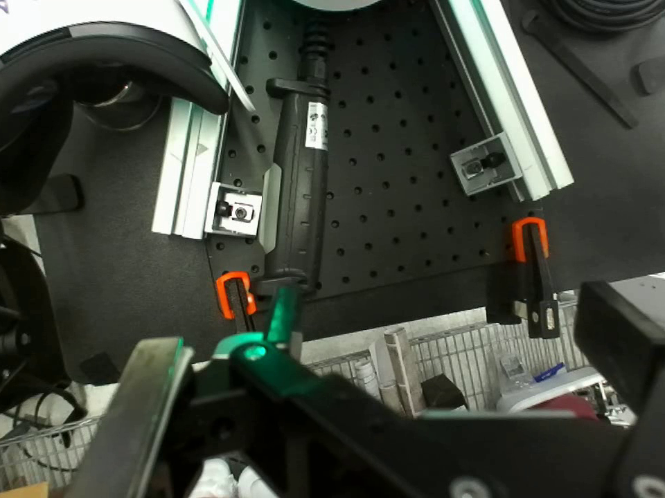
How far does point (535, 378) sit from point (533, 379) in centimeters? Number only.

1.1

Estimate the distance from the camera to point (535, 378). Report lengths in centimeters. Number only.

111.4

i need the depth for point (483, 187)
Report lengths in centimeters. Number only.

43.8

